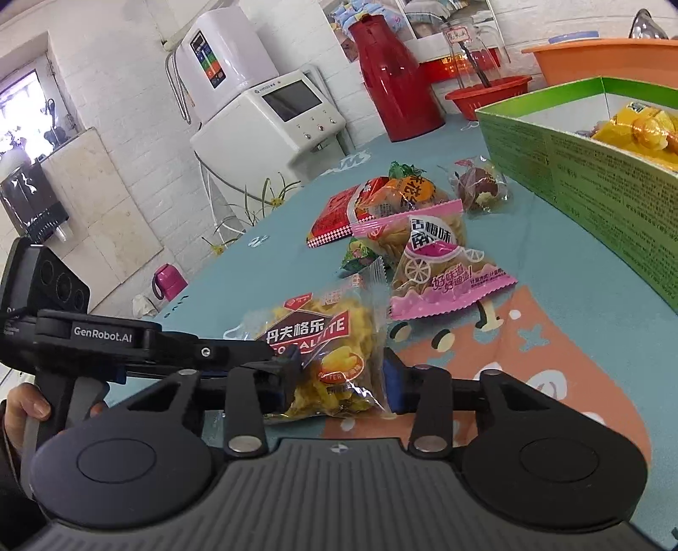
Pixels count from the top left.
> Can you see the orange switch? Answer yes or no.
no
